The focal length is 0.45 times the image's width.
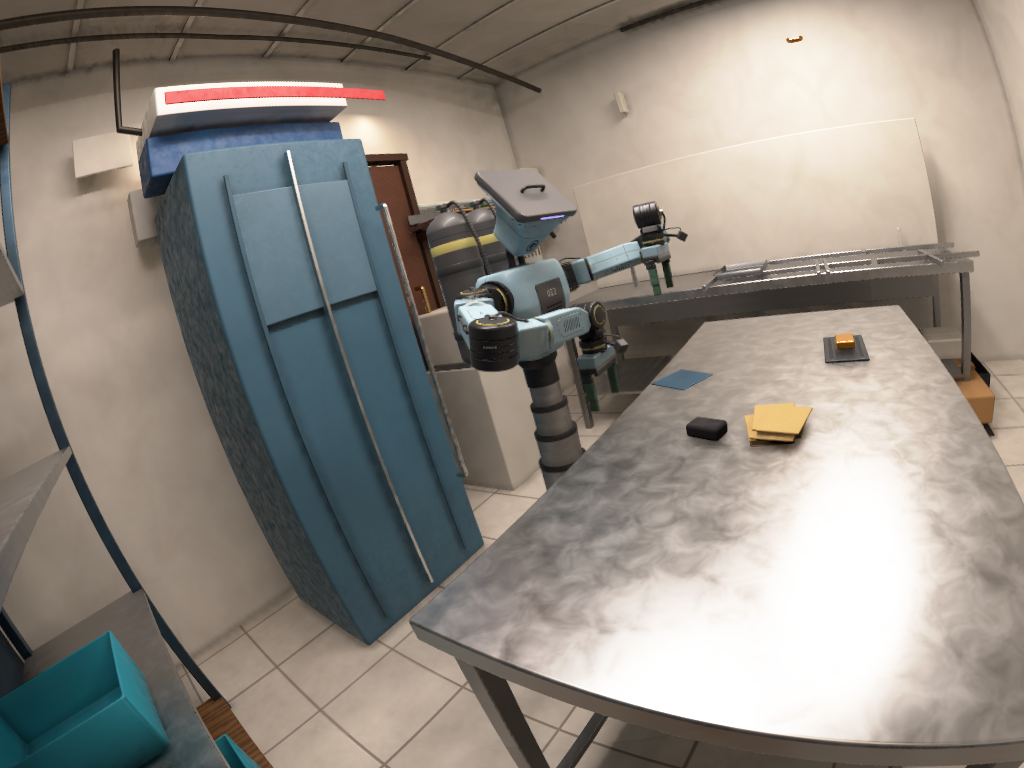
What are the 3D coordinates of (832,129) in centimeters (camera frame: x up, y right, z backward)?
(163.7, 206.2, -215.6)

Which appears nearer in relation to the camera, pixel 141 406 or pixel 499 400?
pixel 141 406

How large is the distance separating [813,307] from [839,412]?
2702 mm

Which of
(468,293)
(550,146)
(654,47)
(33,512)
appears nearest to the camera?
(33,512)

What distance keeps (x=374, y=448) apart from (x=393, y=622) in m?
0.768

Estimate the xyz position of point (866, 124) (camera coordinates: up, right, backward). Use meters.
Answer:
(1.651, 2.255, -1.999)

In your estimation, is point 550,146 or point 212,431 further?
point 550,146

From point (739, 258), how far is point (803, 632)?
9.966 ft

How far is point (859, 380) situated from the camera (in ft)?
2.917

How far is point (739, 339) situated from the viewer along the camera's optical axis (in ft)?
4.831

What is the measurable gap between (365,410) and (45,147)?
2069 millimetres

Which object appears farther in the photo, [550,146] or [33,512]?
[550,146]

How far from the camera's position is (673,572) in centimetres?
55.5

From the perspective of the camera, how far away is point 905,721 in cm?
22.4

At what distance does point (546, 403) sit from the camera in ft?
4.664

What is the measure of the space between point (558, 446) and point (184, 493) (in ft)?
5.759

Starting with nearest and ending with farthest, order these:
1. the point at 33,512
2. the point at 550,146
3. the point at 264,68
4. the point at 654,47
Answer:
the point at 33,512, the point at 264,68, the point at 654,47, the point at 550,146

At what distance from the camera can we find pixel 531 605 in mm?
574

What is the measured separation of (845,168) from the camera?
2.209 meters

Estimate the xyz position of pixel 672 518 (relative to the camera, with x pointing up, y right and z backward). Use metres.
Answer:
(-0.210, 0.250, -0.672)

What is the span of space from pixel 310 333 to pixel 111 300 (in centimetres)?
109.5

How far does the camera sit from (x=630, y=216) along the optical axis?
324.8 cm

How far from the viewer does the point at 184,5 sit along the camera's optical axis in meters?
1.236
